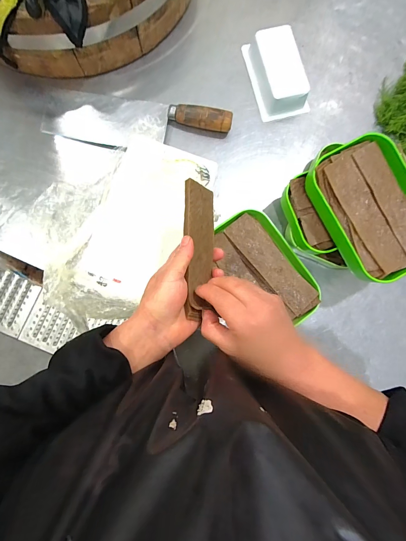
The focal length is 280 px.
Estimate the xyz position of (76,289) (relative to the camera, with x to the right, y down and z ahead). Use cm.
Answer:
(-18.6, 2.7, 41.0)

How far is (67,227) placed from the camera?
0.438 meters

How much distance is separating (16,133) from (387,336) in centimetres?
70.1

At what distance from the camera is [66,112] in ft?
1.519

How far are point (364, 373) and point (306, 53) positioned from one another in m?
0.563

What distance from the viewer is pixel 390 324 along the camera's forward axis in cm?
46.8

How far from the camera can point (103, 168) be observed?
448mm

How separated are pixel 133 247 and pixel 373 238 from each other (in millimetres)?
347

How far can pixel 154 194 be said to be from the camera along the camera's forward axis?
44.2cm

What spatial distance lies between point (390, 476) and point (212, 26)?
2.145 ft

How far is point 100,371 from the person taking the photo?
0.246m

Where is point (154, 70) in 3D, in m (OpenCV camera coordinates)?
(-0.085, -0.347, 0.484)

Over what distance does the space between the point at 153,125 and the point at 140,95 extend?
0.229ft

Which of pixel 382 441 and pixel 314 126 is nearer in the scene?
pixel 382 441

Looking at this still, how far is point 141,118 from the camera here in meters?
0.461

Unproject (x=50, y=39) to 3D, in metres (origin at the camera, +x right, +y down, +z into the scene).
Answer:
(-0.280, -0.422, 0.511)

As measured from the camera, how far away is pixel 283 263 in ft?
1.421

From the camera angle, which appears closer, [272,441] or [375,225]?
[272,441]

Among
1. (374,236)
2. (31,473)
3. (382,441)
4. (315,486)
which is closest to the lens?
(315,486)

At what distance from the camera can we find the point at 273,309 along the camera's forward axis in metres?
0.263

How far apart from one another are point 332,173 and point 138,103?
33.6 centimetres

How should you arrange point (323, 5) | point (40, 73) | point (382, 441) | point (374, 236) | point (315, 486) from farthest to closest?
point (323, 5), point (40, 73), point (374, 236), point (382, 441), point (315, 486)
